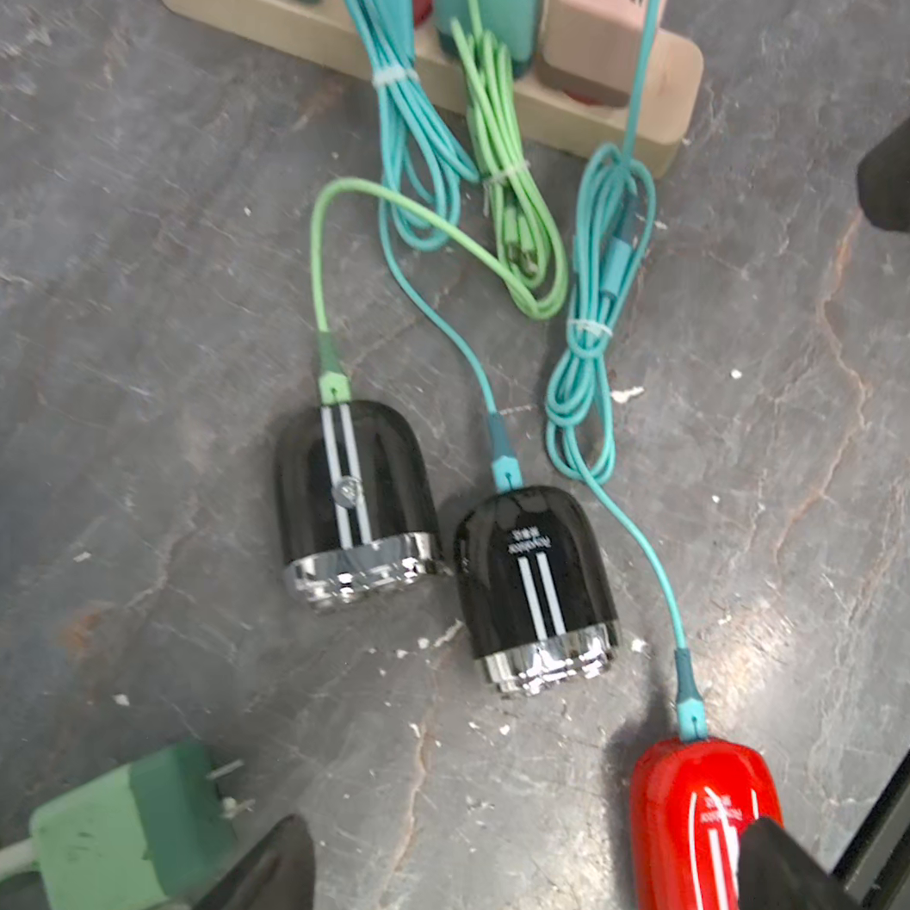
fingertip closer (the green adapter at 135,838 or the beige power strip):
The green adapter.
